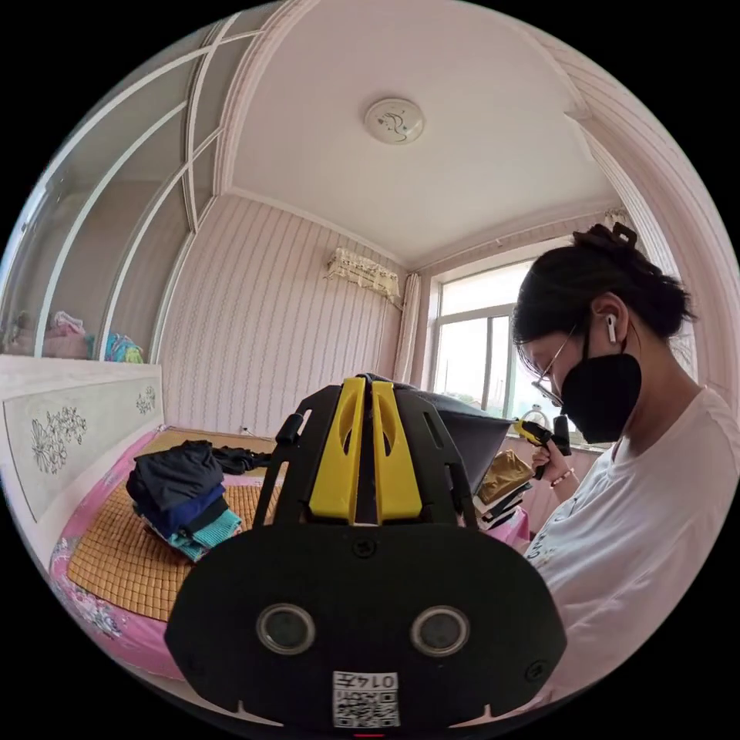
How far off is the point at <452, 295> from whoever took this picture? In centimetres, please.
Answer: The camera is 284.3 centimetres from the point at <452, 295>.
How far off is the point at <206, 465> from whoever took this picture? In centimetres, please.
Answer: The camera is 54.4 centimetres from the point at <206, 465>.
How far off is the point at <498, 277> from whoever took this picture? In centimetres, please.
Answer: The camera is 228.8 centimetres from the point at <498, 277>.
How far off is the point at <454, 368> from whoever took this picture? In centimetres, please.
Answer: The camera is 255.0 centimetres from the point at <454, 368>.
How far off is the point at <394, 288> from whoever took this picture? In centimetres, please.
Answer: The camera is 275.8 centimetres from the point at <394, 288>.
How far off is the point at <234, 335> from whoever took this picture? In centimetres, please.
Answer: The camera is 176.7 centimetres from the point at <234, 335>.
